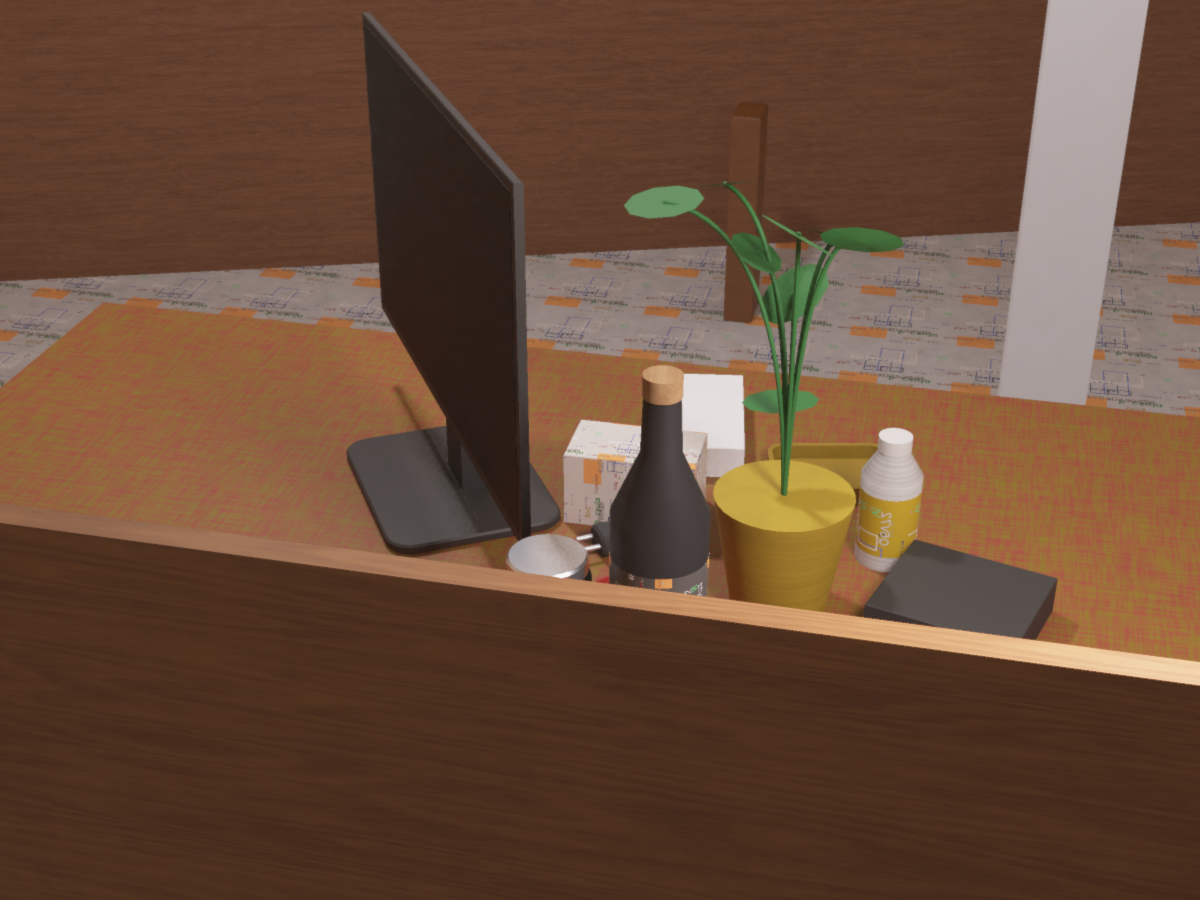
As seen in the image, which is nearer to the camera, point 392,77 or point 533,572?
point 533,572

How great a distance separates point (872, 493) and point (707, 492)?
0.207m

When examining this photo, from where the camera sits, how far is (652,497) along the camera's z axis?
4.099 ft

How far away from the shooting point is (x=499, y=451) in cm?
144.9

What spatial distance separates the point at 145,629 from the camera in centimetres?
99.1

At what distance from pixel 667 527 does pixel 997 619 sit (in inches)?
13.48

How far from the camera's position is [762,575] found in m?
1.441

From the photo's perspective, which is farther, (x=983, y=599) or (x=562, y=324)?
(x=562, y=324)

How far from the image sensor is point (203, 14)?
408.9 centimetres

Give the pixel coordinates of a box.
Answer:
(963,593)

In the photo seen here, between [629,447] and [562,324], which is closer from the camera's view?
[629,447]

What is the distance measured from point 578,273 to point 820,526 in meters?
3.033

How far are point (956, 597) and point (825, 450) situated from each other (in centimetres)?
31.4

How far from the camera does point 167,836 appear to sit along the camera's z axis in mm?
1069

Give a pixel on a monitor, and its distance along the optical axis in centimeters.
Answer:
(448, 319), 155.3 centimeters

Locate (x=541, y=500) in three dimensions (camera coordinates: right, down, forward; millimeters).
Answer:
(-56, 49, 1644)

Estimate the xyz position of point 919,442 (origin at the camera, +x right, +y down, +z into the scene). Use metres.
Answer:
(0.330, -0.008, 1.767)

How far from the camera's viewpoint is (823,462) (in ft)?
5.656

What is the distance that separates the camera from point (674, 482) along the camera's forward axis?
1.249 m
